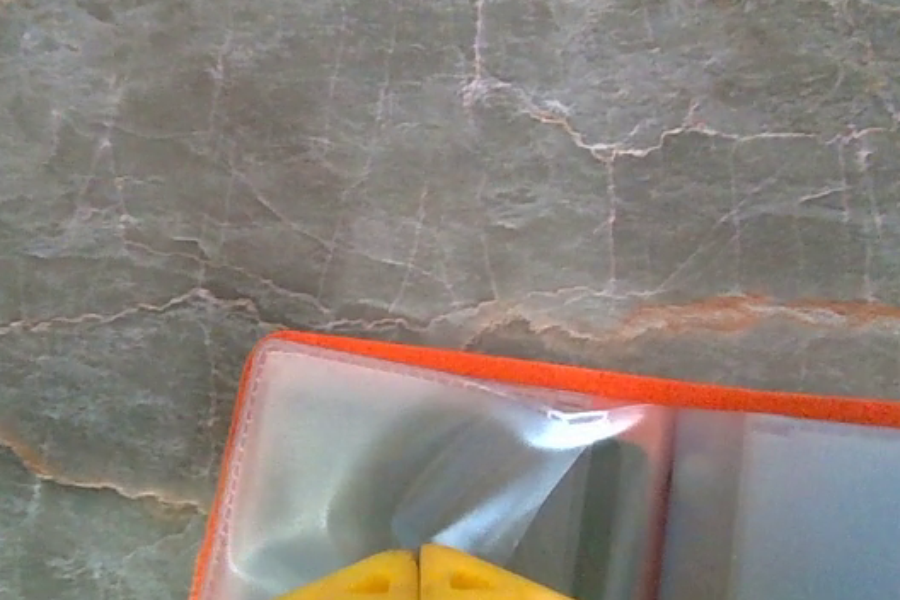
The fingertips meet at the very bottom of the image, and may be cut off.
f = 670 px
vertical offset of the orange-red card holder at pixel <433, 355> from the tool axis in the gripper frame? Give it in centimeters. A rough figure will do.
2 centimeters up
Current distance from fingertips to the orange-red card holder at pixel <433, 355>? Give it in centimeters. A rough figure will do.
about 4 centimeters
